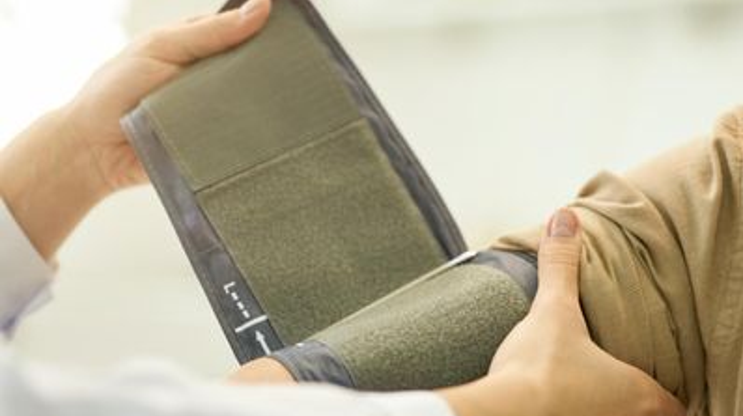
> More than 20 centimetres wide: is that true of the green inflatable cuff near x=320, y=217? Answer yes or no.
no
